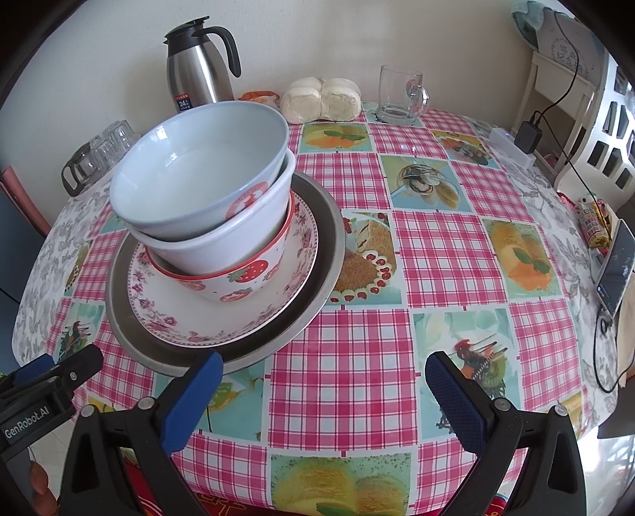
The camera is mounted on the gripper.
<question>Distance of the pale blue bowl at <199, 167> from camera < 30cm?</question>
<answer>yes</answer>
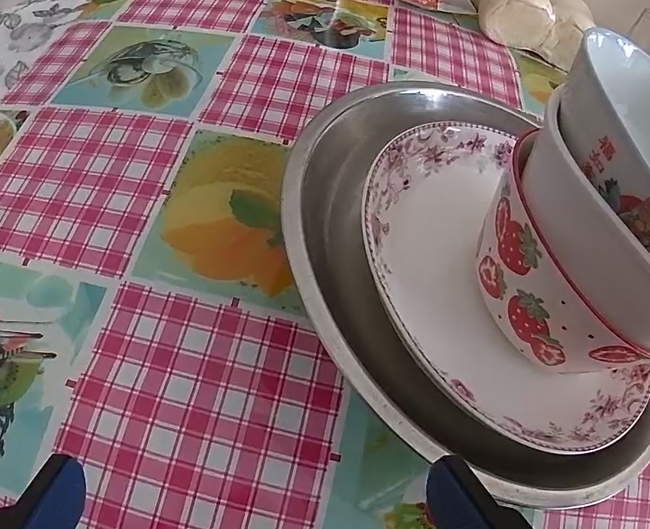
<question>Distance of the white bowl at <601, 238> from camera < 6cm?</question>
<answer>no</answer>
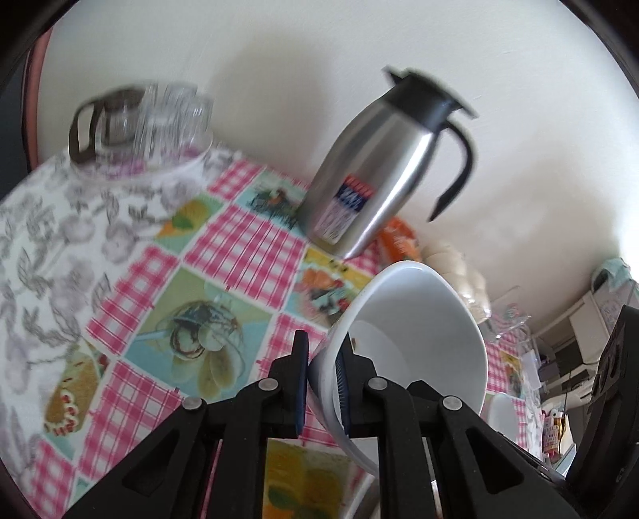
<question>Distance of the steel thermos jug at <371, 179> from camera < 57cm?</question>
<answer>yes</answer>
